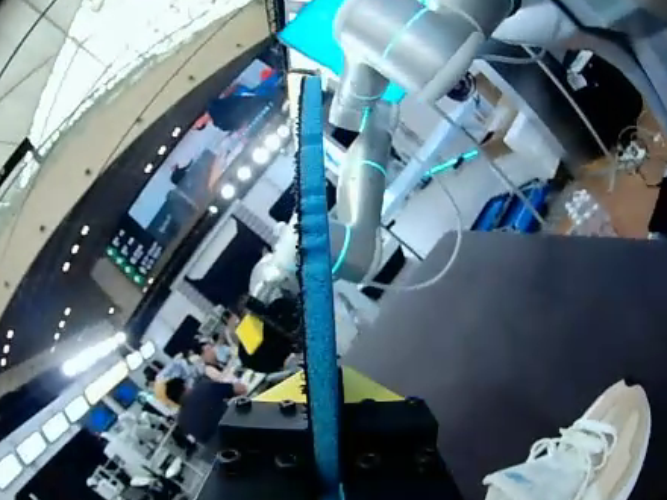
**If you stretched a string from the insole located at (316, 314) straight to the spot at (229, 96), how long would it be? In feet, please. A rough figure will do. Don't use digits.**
Twenty-three feet.

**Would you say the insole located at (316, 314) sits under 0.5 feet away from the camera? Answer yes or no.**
Yes.

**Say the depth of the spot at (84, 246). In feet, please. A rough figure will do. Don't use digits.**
Seventeen feet.

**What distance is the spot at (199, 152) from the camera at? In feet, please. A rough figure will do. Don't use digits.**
Twenty feet.

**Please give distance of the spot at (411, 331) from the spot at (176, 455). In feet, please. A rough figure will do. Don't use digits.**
Eighteen feet.

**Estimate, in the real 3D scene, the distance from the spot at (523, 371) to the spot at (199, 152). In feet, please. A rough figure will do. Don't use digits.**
Twenty-two feet.

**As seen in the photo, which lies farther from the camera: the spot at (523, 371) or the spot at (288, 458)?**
The spot at (523, 371).

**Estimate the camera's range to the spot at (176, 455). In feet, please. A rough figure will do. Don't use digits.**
Fourteen feet.

